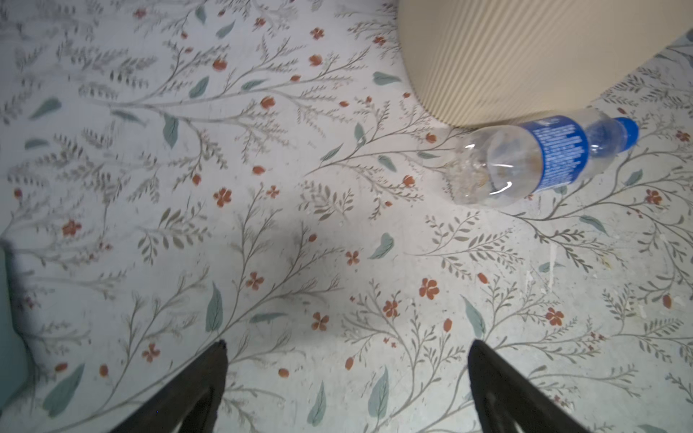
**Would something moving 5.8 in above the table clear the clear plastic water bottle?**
Yes.

